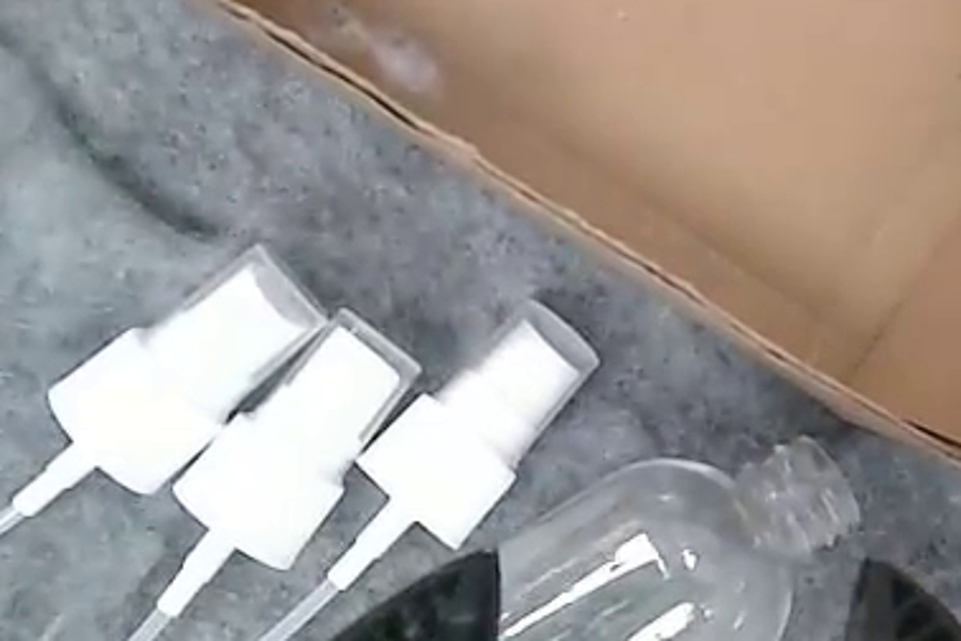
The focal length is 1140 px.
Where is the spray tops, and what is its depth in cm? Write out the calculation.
Pixel: (275, 448)
Endpoints: (175, 589), (390, 351)
Size in the image = √((390 - 175)² + (589 - 351)²) = 321 px
True size ≈ 5.6 cm
Distance = focal length × true size / size in the image = 1140 × 5.6 / 321 = 19.9 cm
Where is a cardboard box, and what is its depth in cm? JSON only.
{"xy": [680, 6], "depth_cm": 20.6}
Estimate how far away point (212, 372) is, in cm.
18.7
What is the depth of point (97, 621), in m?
0.20
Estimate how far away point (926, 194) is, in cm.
21.8
